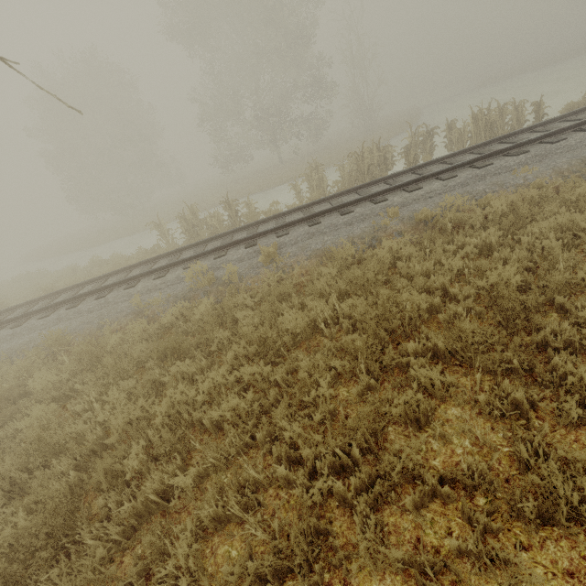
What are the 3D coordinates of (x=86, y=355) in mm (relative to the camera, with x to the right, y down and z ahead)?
(-4327, 1314, 6141)

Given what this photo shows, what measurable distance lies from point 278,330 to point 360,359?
1.64m

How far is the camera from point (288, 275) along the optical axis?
718cm

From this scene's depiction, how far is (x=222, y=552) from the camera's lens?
285 centimetres

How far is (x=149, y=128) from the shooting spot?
111 ft

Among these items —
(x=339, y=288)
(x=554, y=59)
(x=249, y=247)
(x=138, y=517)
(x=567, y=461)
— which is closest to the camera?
(x=567, y=461)

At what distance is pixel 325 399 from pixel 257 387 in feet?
3.44

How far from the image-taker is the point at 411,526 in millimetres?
2566

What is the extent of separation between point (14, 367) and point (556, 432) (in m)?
9.46

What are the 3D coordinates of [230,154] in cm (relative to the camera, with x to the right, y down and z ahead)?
(-608, -1344, 2839)

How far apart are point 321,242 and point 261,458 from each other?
5368 millimetres

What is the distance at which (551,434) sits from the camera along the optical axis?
2.82 metres

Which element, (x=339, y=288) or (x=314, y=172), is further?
(x=314, y=172)

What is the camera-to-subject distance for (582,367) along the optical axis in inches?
106

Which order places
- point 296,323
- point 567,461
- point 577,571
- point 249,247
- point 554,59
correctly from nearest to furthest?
point 577,571
point 567,461
point 296,323
point 249,247
point 554,59

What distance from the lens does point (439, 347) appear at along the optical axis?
148 inches

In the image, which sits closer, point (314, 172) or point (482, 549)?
point (482, 549)

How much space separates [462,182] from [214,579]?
9.25 meters

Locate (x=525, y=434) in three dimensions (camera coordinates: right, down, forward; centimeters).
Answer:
(229, 140, 290)

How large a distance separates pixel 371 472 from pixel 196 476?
2.06 meters

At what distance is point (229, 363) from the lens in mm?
4570

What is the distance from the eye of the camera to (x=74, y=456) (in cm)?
425

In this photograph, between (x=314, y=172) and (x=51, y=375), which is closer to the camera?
(x=51, y=375)
